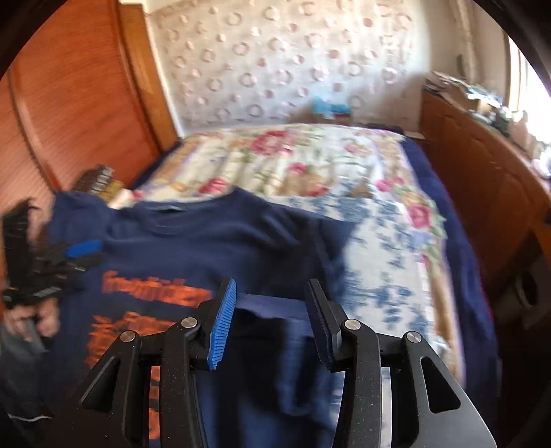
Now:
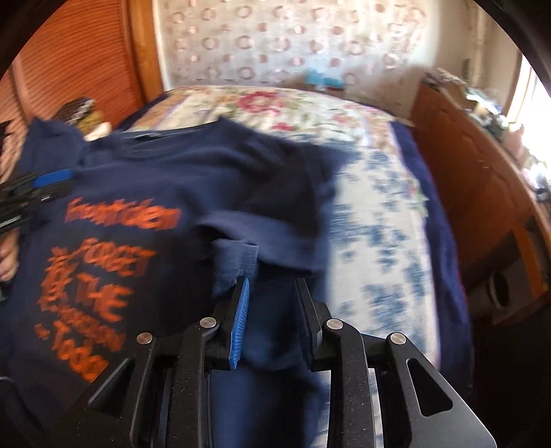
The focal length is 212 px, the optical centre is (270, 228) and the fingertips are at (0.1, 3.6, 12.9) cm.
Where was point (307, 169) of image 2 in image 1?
[317, 249]
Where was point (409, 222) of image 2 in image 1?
[416, 276]
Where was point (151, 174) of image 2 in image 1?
[180, 252]
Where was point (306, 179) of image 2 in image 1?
[317, 260]
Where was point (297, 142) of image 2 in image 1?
[308, 213]
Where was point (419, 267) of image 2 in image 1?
[424, 318]
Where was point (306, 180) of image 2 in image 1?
[317, 261]
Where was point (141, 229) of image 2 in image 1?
[179, 307]
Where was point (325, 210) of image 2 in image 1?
[336, 287]
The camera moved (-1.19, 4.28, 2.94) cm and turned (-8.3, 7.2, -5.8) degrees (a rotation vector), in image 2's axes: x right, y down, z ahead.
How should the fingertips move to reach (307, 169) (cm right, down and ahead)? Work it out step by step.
Match in image 1: (317, 249)
Lens distortion: small
With the camera's turn undone = (317, 249) rotated by (8.3, -7.2, 5.8) degrees = (289, 221)
Parallax in y = 221 - 169 = 52 px
Pixels from centre = 221 - 228 = -7 px
Depth = (focal length * move down - pixels from centre * move ahead) / parallax = (212 * 4.28 - (-7) * 2.94) / 52 = (907.36 - (-20.58)) / 52 = 927.94 / 52 = 17.8 cm
Right of the camera ≈ 3.2 cm
Down from the camera ≈ -5.2 cm
Offset = (right, down, depth) - fingertips = (3.2, -5.2, 17.8) - (0.1, 3.6, 12.9) = (3.1, -8.8, 4.9) cm
Between the fingers? no
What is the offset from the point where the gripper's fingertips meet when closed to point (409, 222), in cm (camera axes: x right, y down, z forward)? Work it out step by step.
Match in image 1: (416, 276)
Lens distortion: too large to triangulate
Depth by eye ≈ 18.1 cm
Right of the camera ≈ 14.2 cm
Down from the camera ≈ -0.6 cm
Offset = (right, down, depth) - fingertips = (14.2, -0.6, 18.1) - (0.1, 3.6, 12.9) = (14.1, -4.2, 5.2) cm
Between the fingers? no
